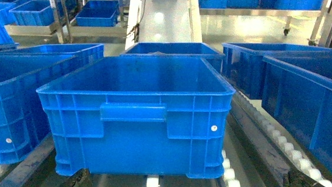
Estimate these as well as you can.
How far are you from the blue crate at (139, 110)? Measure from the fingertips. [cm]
26.4 centimetres.

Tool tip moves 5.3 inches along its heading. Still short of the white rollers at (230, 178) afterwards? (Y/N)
Y

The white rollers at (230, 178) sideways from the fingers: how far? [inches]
Maybe 4.4 inches to the right.

